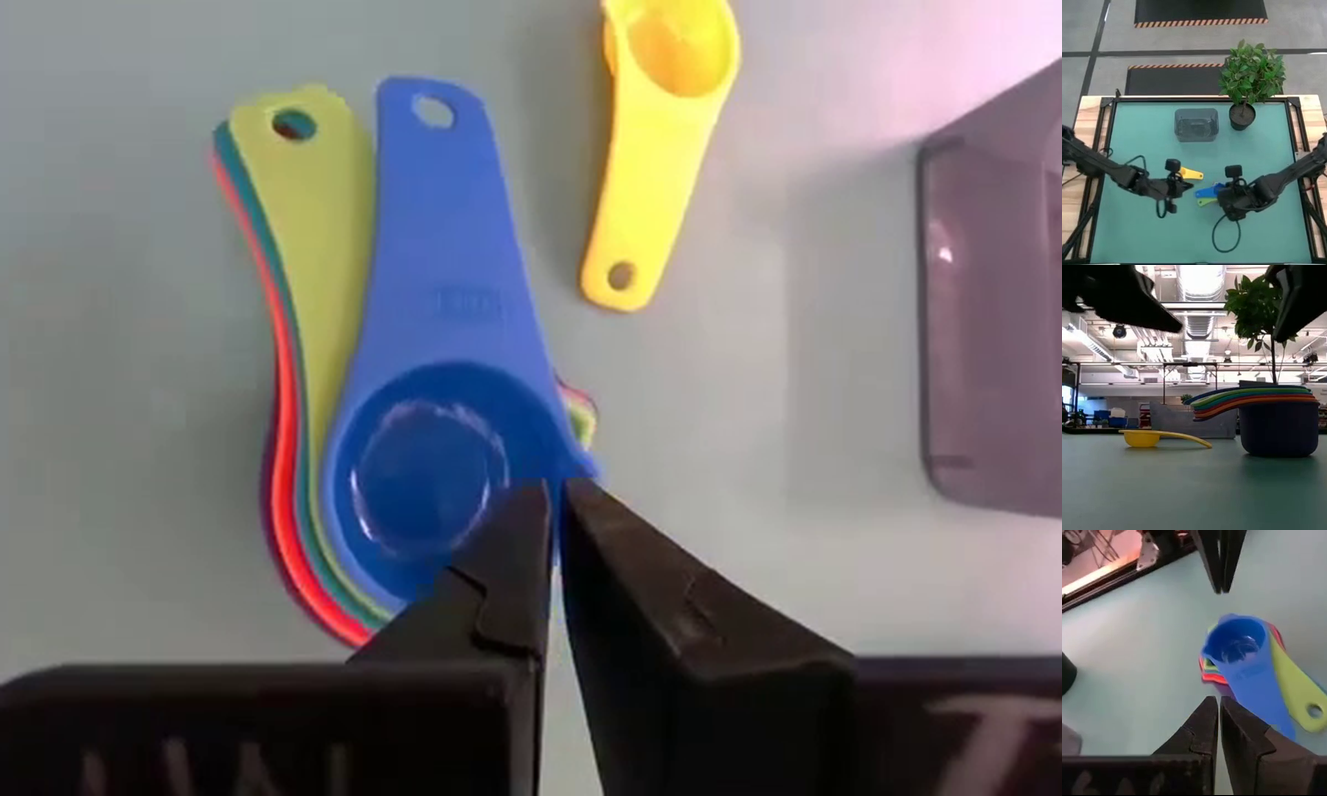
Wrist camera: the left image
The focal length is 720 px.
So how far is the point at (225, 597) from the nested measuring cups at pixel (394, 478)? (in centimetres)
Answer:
8.3 cm
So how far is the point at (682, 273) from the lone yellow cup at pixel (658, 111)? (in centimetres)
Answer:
6.1 cm
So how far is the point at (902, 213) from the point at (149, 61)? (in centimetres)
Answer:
31.3 cm
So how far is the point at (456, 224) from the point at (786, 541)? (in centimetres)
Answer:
20.2 cm
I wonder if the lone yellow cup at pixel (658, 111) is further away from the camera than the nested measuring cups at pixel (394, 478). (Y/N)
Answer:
Y
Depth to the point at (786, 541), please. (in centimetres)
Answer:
29.4 cm
